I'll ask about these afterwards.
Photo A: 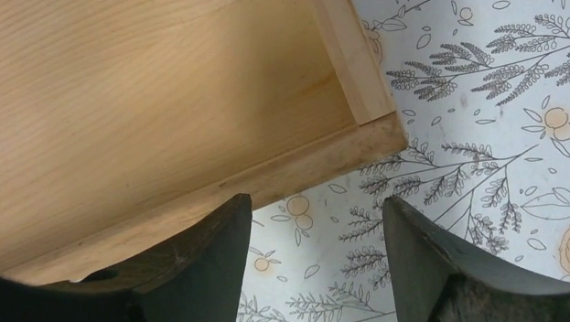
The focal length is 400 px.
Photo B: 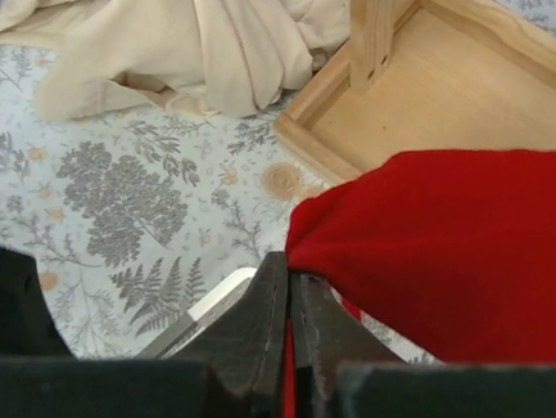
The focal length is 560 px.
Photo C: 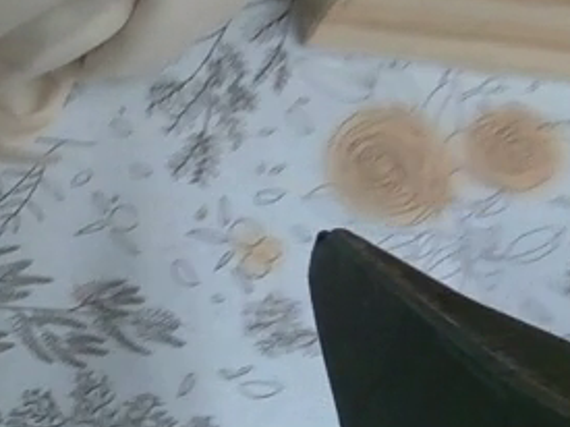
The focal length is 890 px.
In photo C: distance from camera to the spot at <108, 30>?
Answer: 8.0 in.
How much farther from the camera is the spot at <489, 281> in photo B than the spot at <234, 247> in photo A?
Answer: 1.9 in.
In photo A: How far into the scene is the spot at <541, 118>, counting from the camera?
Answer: 7.2 in.
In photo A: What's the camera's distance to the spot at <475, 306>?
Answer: 2.4 in.
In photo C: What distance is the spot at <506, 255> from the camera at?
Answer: 11.5 in.
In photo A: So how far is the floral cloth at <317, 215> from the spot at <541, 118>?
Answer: 4.9 in.
